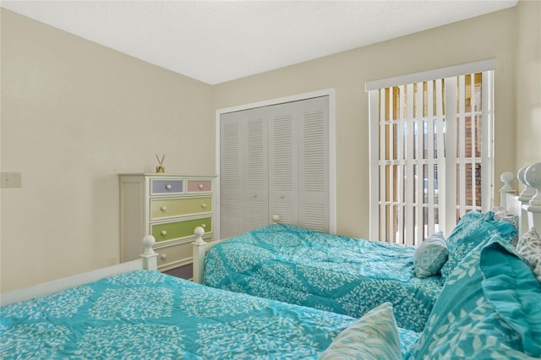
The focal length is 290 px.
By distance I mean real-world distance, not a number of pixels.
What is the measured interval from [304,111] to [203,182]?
55.3 inches

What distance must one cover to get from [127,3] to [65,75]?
925mm

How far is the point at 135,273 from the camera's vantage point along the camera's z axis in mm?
1659

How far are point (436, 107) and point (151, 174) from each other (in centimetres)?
264

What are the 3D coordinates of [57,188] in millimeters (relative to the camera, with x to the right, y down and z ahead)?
(-1819, 76, 2494)

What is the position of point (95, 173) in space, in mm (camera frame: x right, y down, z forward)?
(-1653, -60, 2748)

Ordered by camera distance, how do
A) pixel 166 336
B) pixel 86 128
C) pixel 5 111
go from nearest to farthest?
pixel 166 336, pixel 5 111, pixel 86 128

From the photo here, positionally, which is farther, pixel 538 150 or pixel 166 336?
pixel 538 150

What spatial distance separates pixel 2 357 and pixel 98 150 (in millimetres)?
2202

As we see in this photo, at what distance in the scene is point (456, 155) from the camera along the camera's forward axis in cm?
246

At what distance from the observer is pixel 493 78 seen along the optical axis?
232 centimetres

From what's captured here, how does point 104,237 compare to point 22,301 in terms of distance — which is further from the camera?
point 104,237

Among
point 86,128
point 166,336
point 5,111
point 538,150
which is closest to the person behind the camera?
point 166,336

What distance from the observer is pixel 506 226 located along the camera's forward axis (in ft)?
4.22

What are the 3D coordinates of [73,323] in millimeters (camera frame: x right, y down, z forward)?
(-753, 547, 1112)

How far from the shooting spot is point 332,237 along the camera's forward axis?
2.75 meters

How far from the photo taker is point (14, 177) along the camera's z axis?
2246 millimetres

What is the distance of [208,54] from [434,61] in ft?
7.07

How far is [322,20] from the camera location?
2.40 m

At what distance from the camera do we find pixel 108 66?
113 inches

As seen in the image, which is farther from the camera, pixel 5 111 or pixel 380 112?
pixel 380 112

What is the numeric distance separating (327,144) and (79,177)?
241 cm

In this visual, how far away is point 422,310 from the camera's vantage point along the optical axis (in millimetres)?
1479
